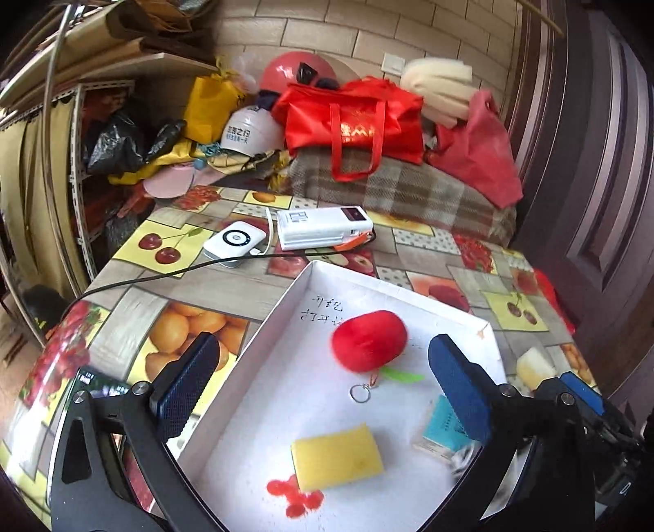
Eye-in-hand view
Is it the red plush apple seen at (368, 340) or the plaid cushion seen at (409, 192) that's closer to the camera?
The red plush apple
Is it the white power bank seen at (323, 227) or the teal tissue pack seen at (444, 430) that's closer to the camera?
The teal tissue pack
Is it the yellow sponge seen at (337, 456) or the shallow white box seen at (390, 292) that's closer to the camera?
The yellow sponge
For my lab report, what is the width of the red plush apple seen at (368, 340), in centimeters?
6.7 centimeters
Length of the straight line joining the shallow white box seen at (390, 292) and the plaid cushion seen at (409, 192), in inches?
18.4 inches
